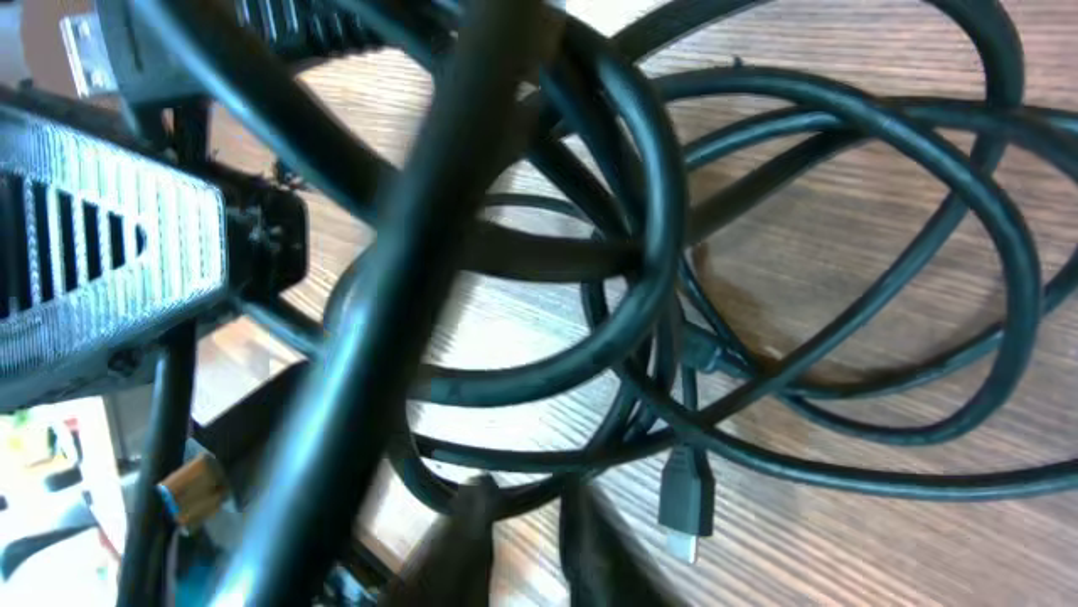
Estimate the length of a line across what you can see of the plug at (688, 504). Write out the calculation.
Physical size ≈ 1.9 cm
Edges: (661, 504), (713, 504)
Size in the image = 713 − 661 = 52 px
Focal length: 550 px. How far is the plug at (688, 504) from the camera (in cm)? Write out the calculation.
Distance = focal length × physical size / size in the image = 550 × 1.9 / 52 = 20.1 cm
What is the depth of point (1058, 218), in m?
0.149
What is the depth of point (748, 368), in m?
0.208
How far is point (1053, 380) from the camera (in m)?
0.157
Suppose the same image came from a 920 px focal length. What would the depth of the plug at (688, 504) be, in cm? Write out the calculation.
Distance = focal length × physical size / size in the image = 920 × 1.9 / 52 = 33.6 cm
